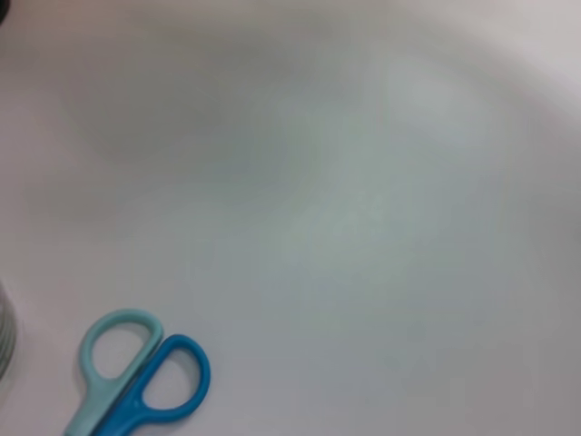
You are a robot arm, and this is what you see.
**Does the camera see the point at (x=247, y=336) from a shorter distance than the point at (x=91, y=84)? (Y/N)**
Y

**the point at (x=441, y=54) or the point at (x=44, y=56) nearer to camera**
the point at (x=44, y=56)

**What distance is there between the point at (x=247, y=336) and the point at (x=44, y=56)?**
18.2cm

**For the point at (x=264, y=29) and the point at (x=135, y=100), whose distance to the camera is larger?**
the point at (x=264, y=29)

